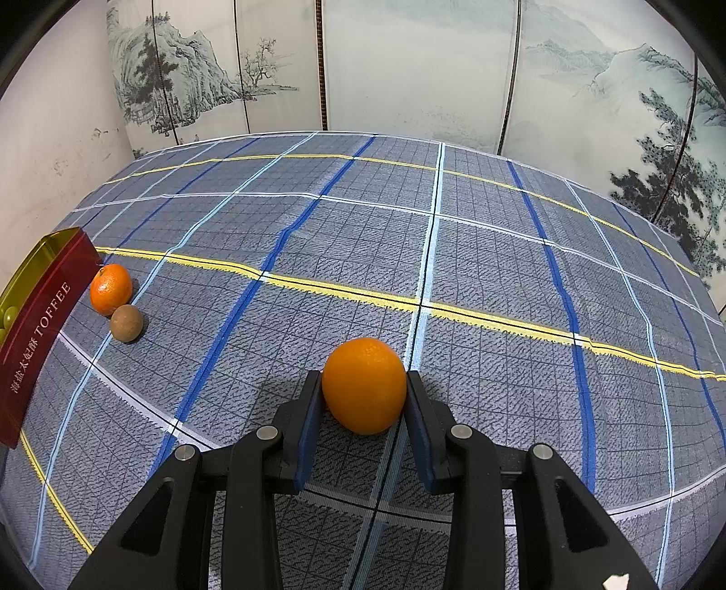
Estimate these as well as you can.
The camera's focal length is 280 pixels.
| 3D distance between the small brown fuzzy kiwi-like fruit at [127, 320] and the orange at [364, 376] | 152 mm. |
| the orange at [364, 376] grip opening | 32 mm. |
| depth at the orange at [364, 376] | 97 mm. |
